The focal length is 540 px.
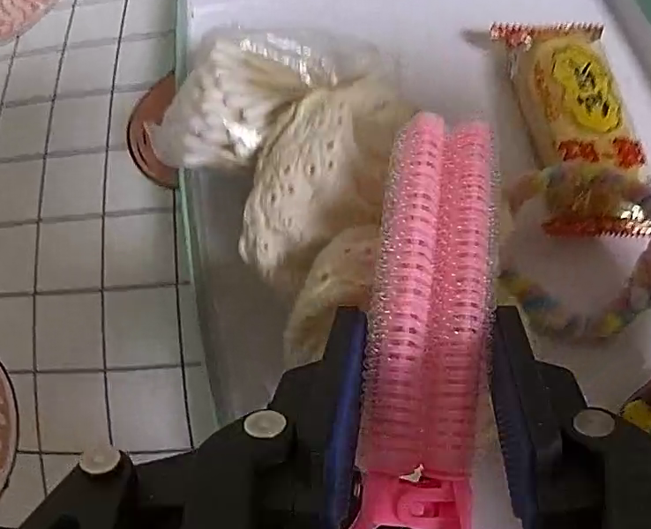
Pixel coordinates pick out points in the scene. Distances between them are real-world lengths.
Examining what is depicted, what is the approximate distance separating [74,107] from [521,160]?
19.2cm

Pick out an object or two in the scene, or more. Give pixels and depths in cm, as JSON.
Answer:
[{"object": "yellow snack packet", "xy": [579, 108], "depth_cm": 18.7}, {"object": "worktop", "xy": [10, 197], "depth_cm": 19.7}, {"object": "pink hair-roller clip", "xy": [437, 276], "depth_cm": 11.3}]

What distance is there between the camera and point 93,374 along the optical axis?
17.8cm

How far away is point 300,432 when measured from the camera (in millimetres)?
86

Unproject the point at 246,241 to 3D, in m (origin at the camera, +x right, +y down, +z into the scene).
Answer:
(-0.023, -0.006, 0.154)

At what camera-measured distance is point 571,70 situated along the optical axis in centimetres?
19.2

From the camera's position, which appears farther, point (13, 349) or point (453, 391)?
point (13, 349)

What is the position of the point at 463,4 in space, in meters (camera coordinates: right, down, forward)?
(0.064, -0.124, 0.233)

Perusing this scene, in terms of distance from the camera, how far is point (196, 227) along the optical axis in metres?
0.189

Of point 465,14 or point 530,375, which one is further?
point 465,14

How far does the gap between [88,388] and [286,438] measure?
12.3cm

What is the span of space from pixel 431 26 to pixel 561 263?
0.400 feet

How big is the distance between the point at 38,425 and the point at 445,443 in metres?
0.145

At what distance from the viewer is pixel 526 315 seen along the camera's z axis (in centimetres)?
18.3

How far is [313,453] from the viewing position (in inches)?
3.21

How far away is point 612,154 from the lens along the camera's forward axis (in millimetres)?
183

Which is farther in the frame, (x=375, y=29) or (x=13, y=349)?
(x=375, y=29)

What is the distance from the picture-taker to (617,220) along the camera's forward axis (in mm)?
186
